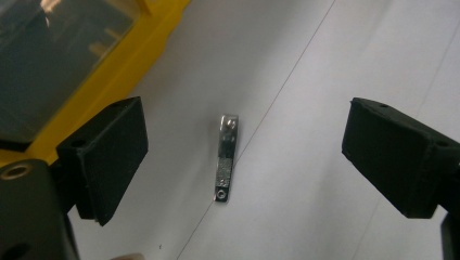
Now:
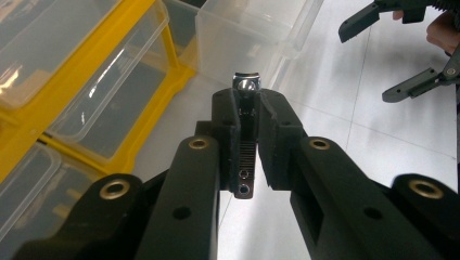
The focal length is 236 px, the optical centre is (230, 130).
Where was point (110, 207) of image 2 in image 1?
on the gripper
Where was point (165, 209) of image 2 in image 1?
on the gripper
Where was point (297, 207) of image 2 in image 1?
on the gripper
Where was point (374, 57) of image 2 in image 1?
out of view
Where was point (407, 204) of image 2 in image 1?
on the gripper
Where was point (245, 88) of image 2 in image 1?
moved
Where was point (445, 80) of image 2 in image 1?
moved
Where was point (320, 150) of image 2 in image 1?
on the gripper
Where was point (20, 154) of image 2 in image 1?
out of view
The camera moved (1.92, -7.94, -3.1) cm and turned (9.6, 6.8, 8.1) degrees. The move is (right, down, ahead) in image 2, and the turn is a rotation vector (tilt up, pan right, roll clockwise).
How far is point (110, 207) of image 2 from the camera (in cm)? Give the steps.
Same point in image 1: it moves with the camera, so can't triangulate
Depth by eye ≈ 5.7 cm
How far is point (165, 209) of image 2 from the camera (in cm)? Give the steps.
Same point in image 1: it moves with the camera, so can't triangulate
Depth by eye ≈ 5.5 cm
